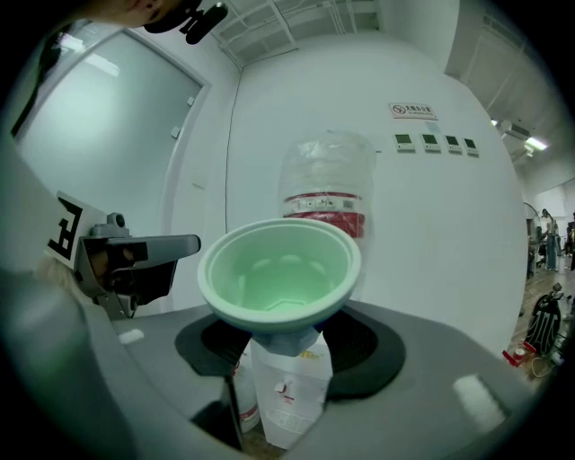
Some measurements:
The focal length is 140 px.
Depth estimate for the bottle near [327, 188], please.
29.5 centimeters
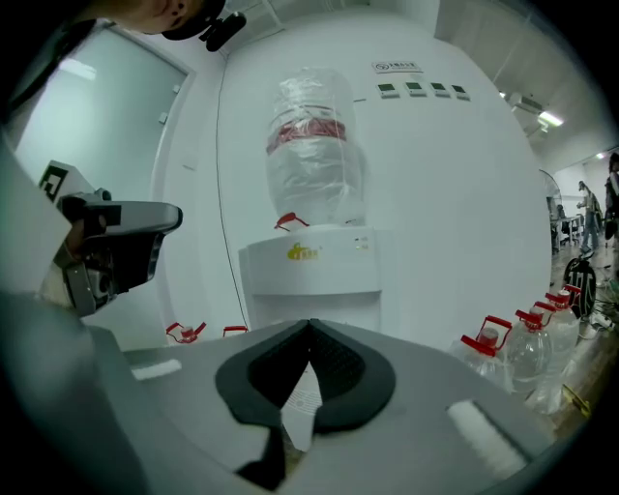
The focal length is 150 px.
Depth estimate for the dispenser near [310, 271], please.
24.7 centimeters
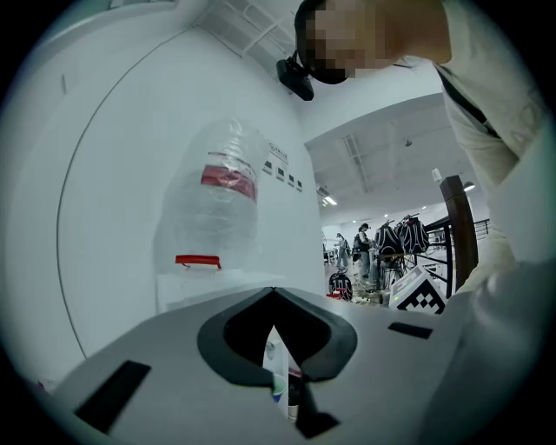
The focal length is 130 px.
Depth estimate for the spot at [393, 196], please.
420.3 centimeters
